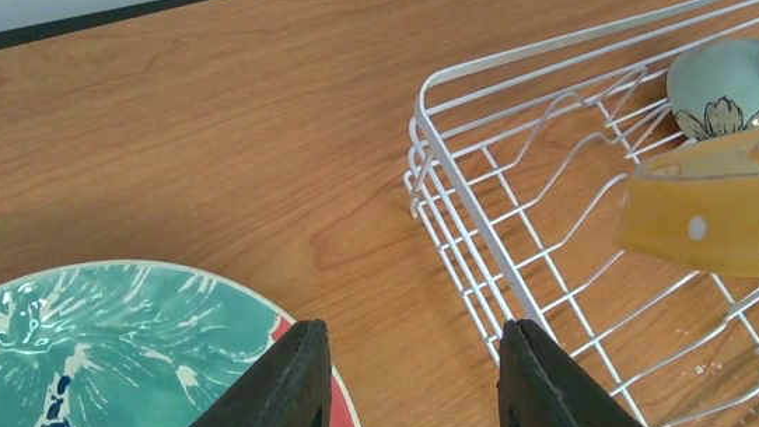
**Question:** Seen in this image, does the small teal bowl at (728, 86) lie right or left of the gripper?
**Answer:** Right

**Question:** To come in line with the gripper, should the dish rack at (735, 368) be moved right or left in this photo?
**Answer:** Left

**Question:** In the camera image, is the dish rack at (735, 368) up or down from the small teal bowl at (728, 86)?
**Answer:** Down

